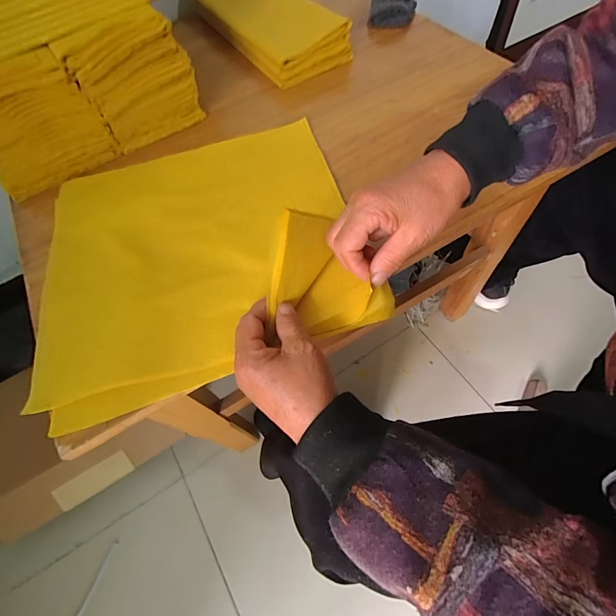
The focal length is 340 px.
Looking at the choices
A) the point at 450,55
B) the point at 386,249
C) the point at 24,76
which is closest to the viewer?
the point at 386,249

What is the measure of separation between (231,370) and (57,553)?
691 millimetres

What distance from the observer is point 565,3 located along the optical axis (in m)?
1.224

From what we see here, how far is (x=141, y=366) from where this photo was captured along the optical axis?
0.295 m

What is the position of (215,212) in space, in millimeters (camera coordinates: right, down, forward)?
(-101, -105, 375)

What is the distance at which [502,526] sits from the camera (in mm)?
190

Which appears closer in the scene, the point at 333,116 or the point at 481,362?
the point at 333,116

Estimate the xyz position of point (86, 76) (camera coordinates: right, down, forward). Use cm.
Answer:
(-24.2, -25.2, 37.5)

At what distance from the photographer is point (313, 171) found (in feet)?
1.314

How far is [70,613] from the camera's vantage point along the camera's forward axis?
0.608 m

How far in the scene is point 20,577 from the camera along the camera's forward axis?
2.125 ft

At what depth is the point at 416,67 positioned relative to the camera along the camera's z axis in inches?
19.42

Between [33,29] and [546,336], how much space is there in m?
0.961

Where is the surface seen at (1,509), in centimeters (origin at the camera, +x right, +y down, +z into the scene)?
(-53.5, 35.2, 59.9)

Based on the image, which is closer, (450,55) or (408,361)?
(450,55)

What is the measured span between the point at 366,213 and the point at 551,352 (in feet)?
2.254

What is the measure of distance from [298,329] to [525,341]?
68.5cm

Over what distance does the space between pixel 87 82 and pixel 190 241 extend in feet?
0.705

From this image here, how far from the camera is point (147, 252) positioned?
0.357 metres

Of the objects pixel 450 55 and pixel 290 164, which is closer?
pixel 290 164

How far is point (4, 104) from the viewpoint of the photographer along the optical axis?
0.352 meters

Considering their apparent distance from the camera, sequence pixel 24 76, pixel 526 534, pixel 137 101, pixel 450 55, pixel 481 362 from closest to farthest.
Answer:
pixel 526 534 → pixel 24 76 → pixel 137 101 → pixel 450 55 → pixel 481 362

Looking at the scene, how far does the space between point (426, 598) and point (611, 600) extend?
0.082 m
